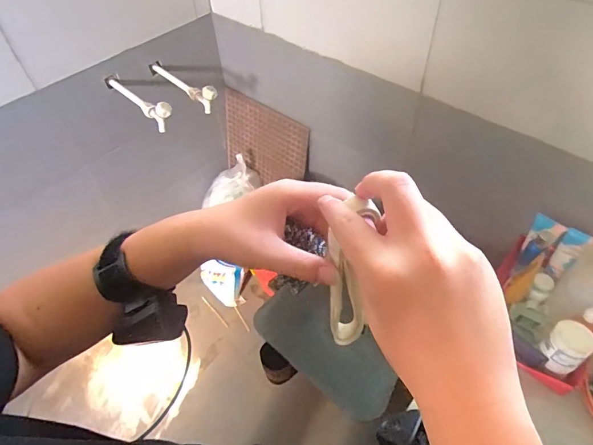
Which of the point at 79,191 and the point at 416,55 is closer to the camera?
the point at 416,55

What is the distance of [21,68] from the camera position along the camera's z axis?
3.629 ft

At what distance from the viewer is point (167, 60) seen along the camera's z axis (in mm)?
1462

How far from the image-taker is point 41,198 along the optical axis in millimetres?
1400

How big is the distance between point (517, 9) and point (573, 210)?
0.551 meters

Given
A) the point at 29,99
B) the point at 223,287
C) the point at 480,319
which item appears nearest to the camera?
the point at 480,319

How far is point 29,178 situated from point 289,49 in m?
0.970

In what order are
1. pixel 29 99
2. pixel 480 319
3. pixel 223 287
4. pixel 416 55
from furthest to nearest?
pixel 223 287 > pixel 29 99 > pixel 416 55 > pixel 480 319

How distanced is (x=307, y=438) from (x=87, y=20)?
4.789ft

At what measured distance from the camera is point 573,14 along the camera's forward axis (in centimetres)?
83.0

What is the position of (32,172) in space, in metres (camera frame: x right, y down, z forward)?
(-0.870, -0.167, 1.338)

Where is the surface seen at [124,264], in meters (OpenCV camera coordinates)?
(-0.146, 0.036, 0.344)

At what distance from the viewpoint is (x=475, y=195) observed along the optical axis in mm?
1246

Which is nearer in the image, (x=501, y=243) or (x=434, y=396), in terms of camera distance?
(x=434, y=396)

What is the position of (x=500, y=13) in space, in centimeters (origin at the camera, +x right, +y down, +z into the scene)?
(45.3, -46.1, 89.8)

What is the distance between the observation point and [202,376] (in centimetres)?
148.9

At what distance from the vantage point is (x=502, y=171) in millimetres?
1172

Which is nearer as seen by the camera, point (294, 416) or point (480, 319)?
point (480, 319)

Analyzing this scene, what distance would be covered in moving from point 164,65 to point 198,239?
4.510ft

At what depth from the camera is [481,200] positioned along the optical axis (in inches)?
48.90

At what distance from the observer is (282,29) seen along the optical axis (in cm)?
134.0

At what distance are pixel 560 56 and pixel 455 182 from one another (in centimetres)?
44.1

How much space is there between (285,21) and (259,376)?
4.017 ft
